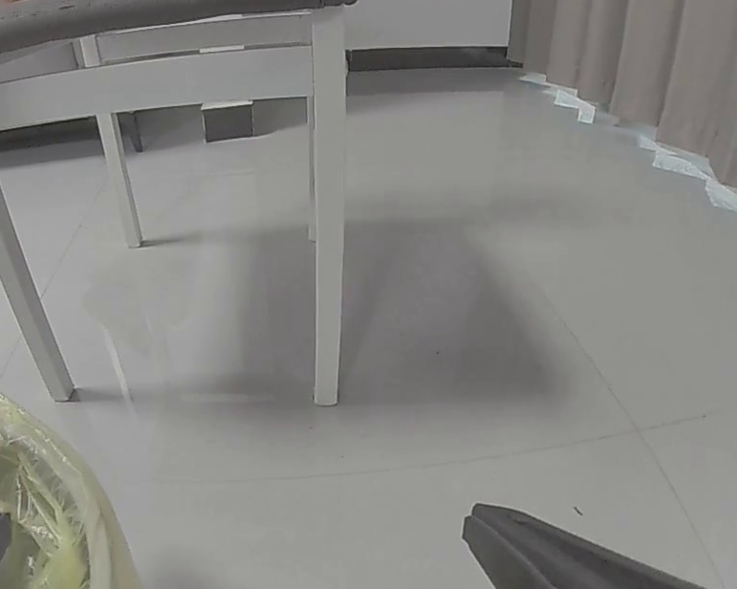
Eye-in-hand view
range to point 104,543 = 18.8 centimeters
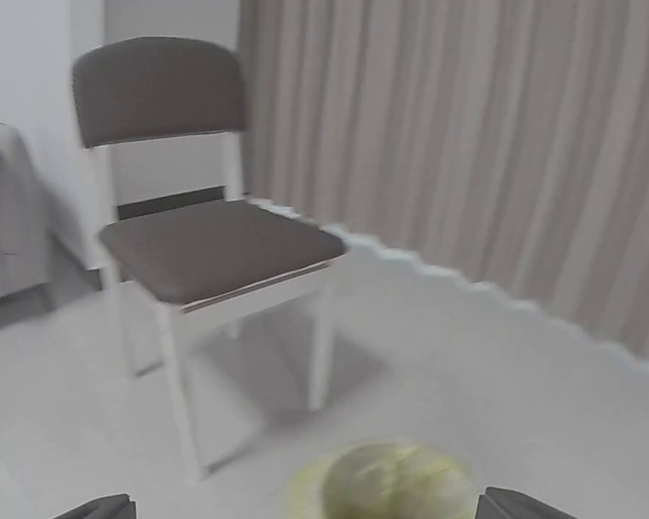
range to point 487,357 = 114.3 centimeters
